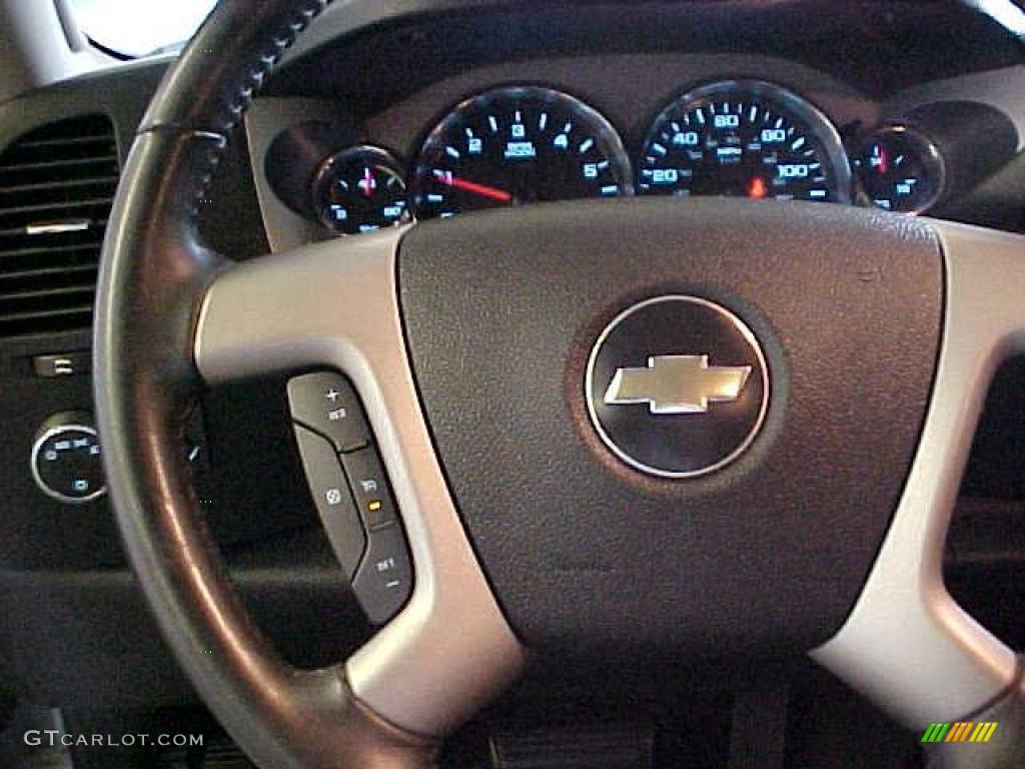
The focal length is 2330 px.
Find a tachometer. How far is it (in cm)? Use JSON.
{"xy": [518, 154], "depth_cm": 107.8}
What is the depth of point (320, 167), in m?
1.072
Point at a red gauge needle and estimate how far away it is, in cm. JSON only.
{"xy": [473, 186], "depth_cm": 108.0}
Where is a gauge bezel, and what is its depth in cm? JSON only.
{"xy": [526, 93], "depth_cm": 108.0}
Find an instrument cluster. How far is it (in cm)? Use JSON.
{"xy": [604, 166], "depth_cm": 108.6}
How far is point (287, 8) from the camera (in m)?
0.846
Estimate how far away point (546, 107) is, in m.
1.085
